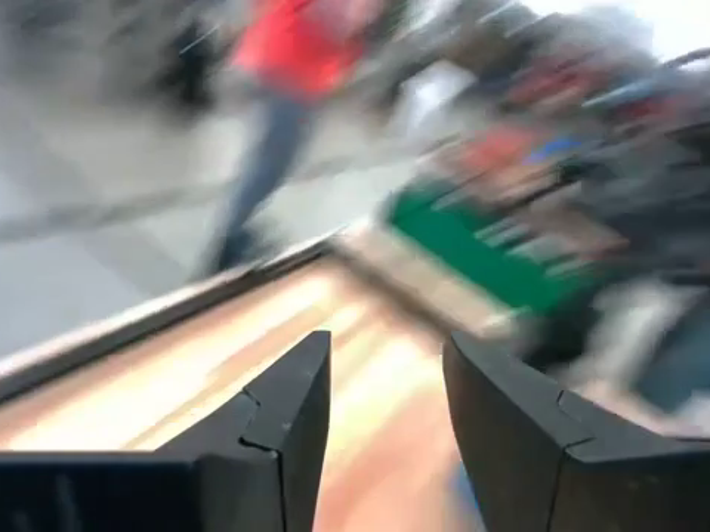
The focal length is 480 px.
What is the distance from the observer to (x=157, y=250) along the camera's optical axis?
215.5 cm

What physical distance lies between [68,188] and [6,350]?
1.093m

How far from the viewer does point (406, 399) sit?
61.1 centimetres

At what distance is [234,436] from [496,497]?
0.152 feet

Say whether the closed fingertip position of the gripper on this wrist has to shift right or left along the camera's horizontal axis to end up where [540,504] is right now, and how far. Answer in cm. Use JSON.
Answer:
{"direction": "right", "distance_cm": 1.7}

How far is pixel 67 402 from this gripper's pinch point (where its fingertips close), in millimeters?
426

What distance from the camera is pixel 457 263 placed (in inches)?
68.29

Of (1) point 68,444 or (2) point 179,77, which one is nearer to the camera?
(1) point 68,444

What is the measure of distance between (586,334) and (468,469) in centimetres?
60.9

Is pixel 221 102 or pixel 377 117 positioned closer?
pixel 221 102

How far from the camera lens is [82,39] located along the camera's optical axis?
3412 mm

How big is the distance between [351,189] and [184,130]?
50.61 inches

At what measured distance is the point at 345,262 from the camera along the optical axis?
32.10 inches

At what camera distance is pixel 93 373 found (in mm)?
460

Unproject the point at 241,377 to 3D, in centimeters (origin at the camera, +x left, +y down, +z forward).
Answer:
(12.7, 12.5, 53.2)

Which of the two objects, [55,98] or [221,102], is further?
[221,102]

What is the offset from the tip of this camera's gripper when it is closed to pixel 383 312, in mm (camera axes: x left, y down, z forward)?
(-37, 54, 652)

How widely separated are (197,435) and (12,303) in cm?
191.5

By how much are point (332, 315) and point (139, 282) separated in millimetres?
1489

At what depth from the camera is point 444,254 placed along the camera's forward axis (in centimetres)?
175.9

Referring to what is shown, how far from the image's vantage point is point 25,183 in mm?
2169

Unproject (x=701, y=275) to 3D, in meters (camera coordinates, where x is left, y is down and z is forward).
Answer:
(-0.204, 0.006, 0.282)

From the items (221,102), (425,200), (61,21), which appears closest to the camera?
(425,200)

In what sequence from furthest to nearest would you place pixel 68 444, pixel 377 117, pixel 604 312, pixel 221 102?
pixel 377 117
pixel 221 102
pixel 604 312
pixel 68 444

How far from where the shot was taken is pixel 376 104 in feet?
15.830

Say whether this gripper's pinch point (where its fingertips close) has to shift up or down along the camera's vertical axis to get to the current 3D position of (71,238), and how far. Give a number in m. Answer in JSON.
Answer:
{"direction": "up", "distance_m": 0.136}

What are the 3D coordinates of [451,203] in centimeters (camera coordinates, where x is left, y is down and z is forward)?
(-34.6, -22.5, 172.3)
